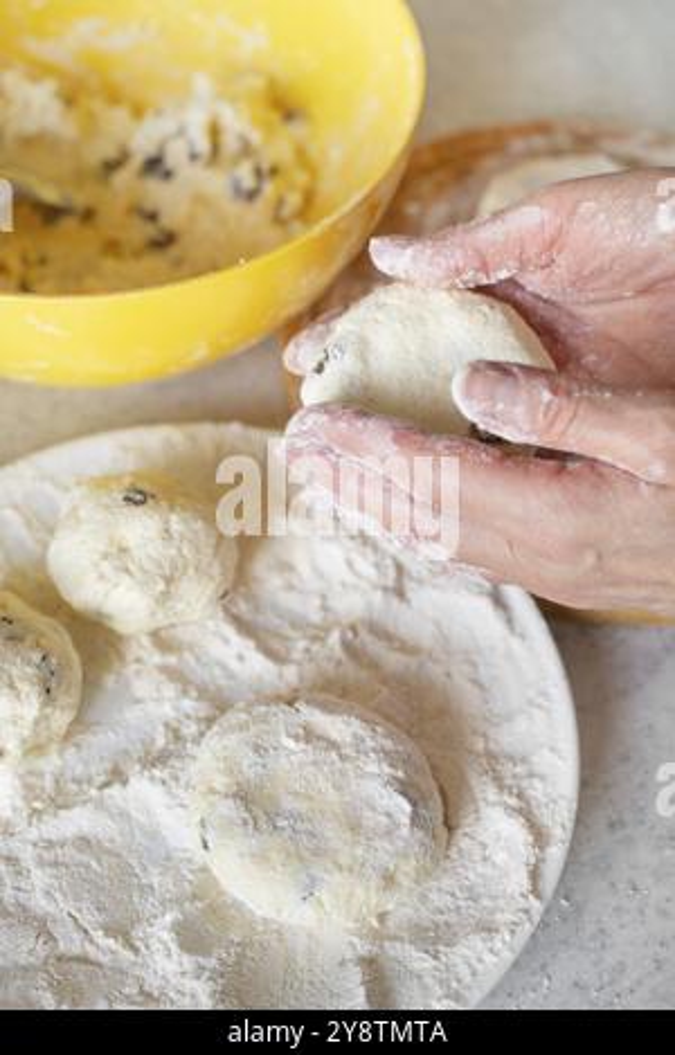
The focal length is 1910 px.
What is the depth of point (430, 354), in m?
0.467
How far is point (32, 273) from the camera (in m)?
0.558
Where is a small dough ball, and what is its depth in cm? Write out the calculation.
Location: (316, 813)
Endpoints: (199, 763), (439, 860)
Size in pixels = sqrt((439 - 199)^2 + (860 - 763)^2) = 259 px
Actual size ≈ 6.3 cm
Depth = focal length * actual size / size in pixels = 1910 * 6.3 / 259 = 46.5 cm
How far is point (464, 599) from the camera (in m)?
0.515
